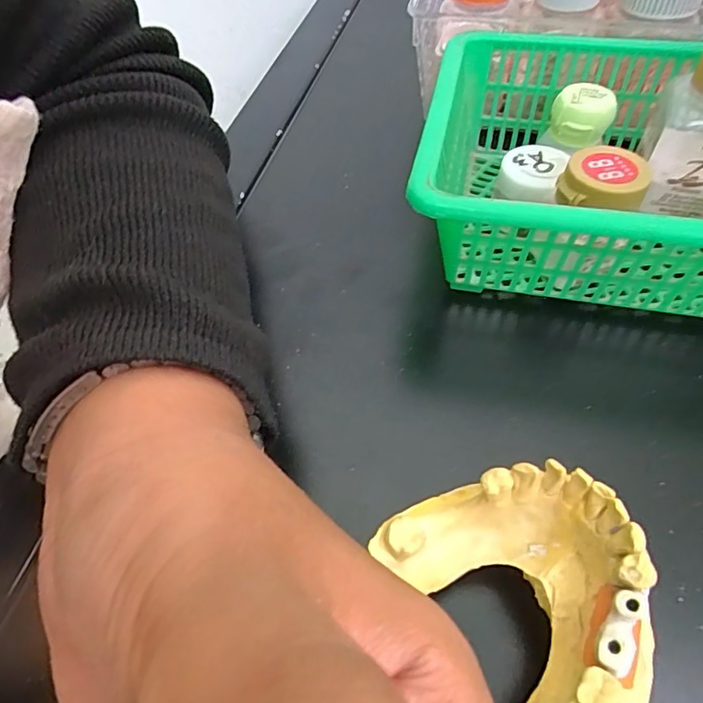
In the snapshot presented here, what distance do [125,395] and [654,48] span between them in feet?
0.833

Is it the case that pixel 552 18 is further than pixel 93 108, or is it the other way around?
pixel 552 18

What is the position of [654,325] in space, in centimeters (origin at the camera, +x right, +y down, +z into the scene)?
(12.4, -1.1, 21.0)

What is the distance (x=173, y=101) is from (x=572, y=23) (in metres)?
0.188

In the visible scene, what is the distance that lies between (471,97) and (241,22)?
1.590 feet

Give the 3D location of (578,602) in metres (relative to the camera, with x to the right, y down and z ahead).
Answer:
(0.058, 0.064, 0.131)

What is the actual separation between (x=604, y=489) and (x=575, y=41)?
200 mm

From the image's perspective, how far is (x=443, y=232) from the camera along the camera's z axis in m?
0.186

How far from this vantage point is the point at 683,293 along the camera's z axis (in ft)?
0.629

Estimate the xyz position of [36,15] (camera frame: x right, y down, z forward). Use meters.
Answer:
(-0.109, -0.116, 0.179)

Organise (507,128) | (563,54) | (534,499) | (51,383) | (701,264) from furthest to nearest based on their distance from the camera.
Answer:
1. (507,128)
2. (563,54)
3. (701,264)
4. (534,499)
5. (51,383)

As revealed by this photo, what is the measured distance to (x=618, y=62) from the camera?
23.3cm

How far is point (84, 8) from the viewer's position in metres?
0.193

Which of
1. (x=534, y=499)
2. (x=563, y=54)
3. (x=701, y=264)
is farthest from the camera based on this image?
(x=563, y=54)

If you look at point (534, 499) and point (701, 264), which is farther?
point (701, 264)

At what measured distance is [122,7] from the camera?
0.681ft

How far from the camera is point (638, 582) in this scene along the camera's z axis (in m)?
0.116

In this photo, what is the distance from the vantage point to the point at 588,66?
24.0 centimetres

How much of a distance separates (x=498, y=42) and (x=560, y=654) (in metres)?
0.243

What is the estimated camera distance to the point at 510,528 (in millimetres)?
146

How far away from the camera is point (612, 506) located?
0.412 ft

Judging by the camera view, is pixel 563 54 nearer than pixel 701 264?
No
